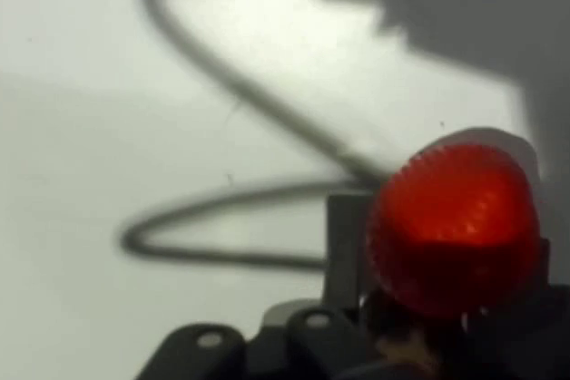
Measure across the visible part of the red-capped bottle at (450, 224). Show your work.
True size ≈ 4.3 cm
Opposite edges: (434, 149), (470, 313)
Size in pixels = √((470 − 434)² + (313 − 149)²) = 168 px
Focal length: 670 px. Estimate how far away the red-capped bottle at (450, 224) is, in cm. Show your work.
Depth = focal length × true size / size in pixels = 670 × 4.3 / 168 = 17.1 cm
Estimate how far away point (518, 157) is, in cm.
19.4
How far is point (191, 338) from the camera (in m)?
0.112
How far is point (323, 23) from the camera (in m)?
0.187
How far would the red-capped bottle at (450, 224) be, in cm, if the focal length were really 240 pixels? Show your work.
Depth = focal length × true size / size in pixels = 240 × 4.3 / 168 = 6.1 cm
